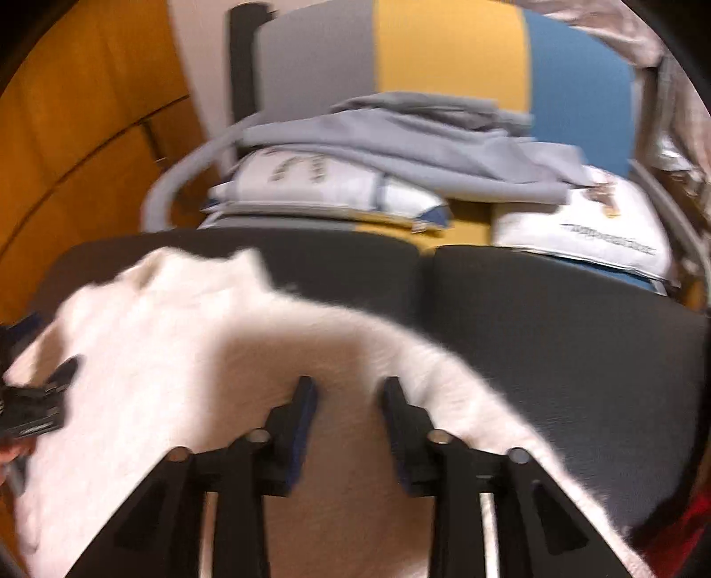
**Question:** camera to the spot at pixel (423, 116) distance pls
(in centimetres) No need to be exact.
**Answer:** 47 cm

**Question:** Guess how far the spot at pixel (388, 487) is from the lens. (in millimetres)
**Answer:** 95 mm

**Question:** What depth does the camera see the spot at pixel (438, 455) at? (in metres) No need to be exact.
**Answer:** 0.07 m

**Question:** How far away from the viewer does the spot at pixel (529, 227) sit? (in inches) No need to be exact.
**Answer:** 16 in

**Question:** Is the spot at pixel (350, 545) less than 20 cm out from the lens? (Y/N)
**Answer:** Y

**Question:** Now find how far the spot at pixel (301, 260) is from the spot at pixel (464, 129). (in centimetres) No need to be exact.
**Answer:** 52 cm

